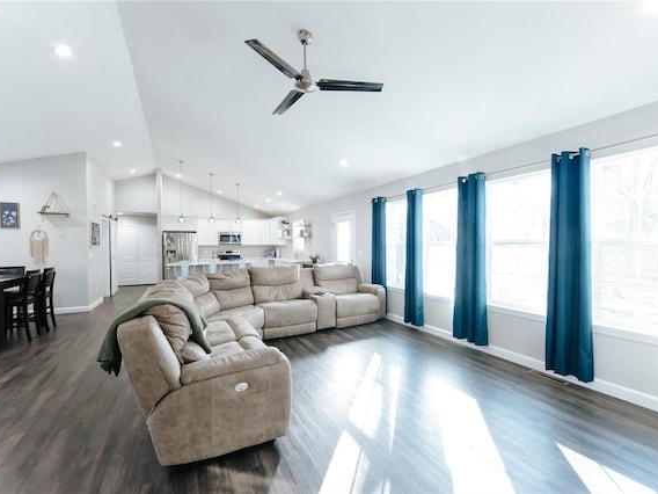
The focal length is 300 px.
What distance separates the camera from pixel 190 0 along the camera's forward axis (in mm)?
2460

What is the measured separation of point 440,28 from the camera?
7.24 ft

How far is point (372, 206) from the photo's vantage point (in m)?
5.77

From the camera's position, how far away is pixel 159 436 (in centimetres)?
174

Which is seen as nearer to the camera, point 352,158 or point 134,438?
point 134,438

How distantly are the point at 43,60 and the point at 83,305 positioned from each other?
4.56 meters

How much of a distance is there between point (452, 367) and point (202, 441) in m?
2.59

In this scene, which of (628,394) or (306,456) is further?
(628,394)

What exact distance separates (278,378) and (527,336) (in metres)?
2.88

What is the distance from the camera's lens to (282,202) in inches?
356

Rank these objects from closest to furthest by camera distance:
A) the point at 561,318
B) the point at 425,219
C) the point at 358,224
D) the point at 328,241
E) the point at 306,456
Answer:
the point at 306,456 < the point at 561,318 < the point at 425,219 < the point at 358,224 < the point at 328,241

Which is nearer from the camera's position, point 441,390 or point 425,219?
point 441,390

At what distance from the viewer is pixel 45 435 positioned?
7.17 ft

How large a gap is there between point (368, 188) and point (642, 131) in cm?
404

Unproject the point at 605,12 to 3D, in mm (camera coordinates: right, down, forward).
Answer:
(1763, -1494, 1834)

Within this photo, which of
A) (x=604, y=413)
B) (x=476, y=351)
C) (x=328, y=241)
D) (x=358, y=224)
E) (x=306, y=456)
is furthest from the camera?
(x=328, y=241)

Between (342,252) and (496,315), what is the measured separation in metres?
3.95

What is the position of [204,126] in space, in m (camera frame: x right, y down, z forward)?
(-2.07, -2.01, 5.02)

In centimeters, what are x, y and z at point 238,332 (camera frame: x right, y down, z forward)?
(-94, 89, 312)

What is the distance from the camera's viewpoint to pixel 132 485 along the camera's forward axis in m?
1.71

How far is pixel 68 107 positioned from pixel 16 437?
4.17 metres

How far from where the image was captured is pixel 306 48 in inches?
106

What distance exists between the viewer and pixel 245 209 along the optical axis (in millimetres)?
10709
